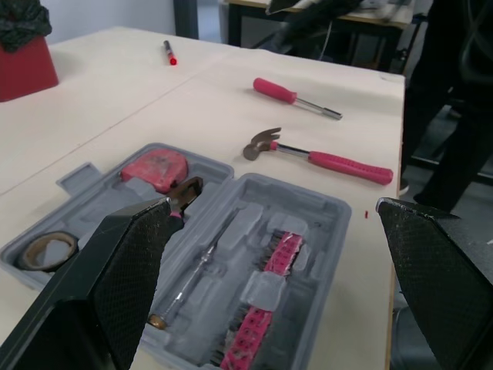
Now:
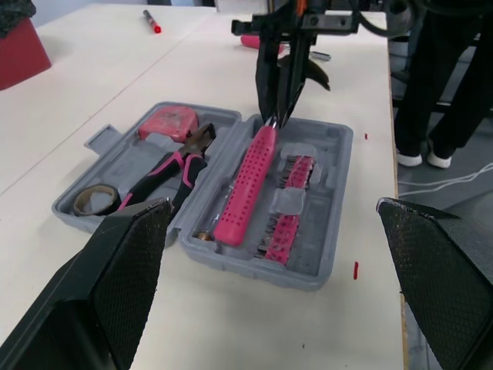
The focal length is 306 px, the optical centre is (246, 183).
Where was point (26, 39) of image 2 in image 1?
[36, 56]
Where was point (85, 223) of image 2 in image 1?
[31, 279]
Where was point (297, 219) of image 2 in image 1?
[270, 316]
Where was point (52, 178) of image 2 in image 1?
[15, 213]
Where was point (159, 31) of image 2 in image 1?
[174, 63]
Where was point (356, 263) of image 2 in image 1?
out of view
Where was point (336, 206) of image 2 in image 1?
[317, 306]
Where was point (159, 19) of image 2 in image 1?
[177, 51]
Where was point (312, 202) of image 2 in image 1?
[292, 291]
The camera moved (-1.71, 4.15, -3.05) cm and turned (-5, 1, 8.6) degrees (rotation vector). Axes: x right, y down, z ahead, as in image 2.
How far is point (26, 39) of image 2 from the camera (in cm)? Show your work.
In image 1: (36, 56)
Lens distortion: small
Corrected for the turn = (36, 56) rotated by (5, -1, -8.6) degrees = (0, 57)
Disparity in x = 0 - 26 = -26 px
Pixels from centre = 0 - 246 = -246 px
Depth = (focal length × move right - pixels from centre × move ahead) / disparity = (306 × (-1.71) - (-246) × (-3.05)) / (-26) = (-523.26 - 750.3) / (-26) = -1273.56 / (-26) = 49.0 cm
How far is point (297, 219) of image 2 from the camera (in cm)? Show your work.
In image 1: (270, 316)
Lens distortion: small
Corrected for the turn = (270, 316) rotated by (5, -1, -8.6) degrees = (281, 281)
Disparity in y = 281 - 219 = 62 px
Pixels from centre = 281 - 183 = 98 px
Depth = (focal length × move down - pixels from centre × move ahead) / disparity = (306 × 4.15 - 98 × (-3.05)) / 62 = (1269.9 - (-298.9)) / 62 = 1568.8 / 62 = 25.3 cm
